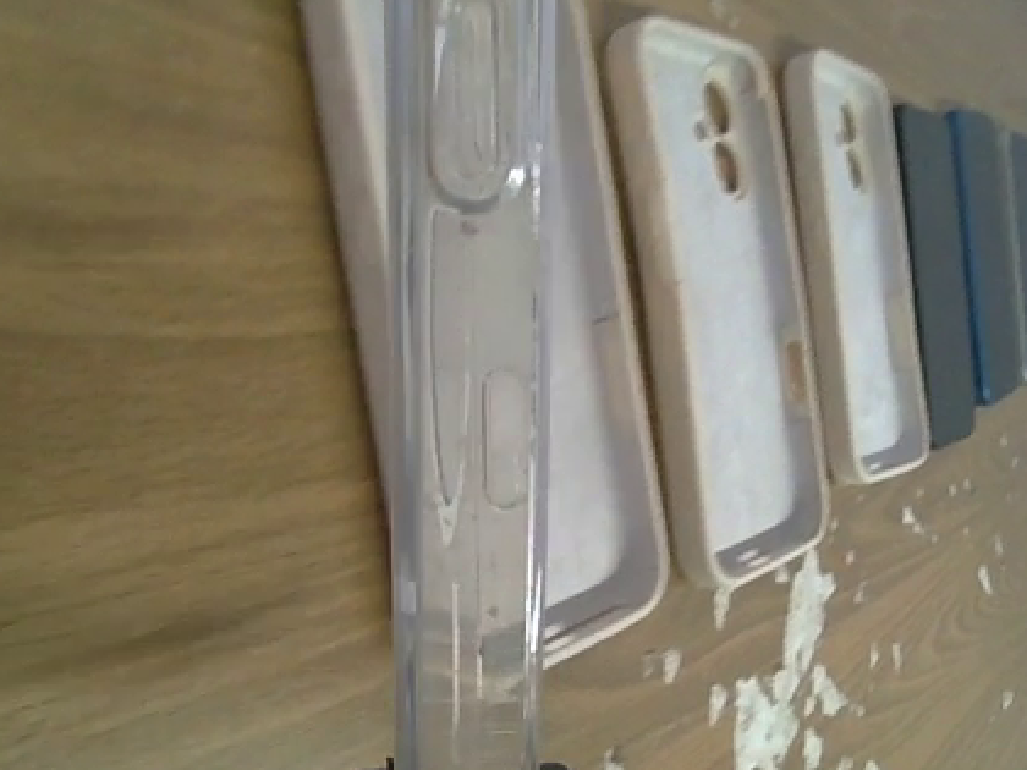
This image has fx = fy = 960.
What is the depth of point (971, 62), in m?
0.517
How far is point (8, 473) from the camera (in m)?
0.129
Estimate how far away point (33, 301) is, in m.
0.133
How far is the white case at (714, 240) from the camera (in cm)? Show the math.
Actual size: about 15.4 cm
Endpoints: (684, 23), (760, 572)
Apparent size = sqrt((760 - 684)^2 + (572 - 23)^2) = 554 px
Distance = focal length * actual size / apparent size = 960 * 15.4 / 554 = 26.7 cm
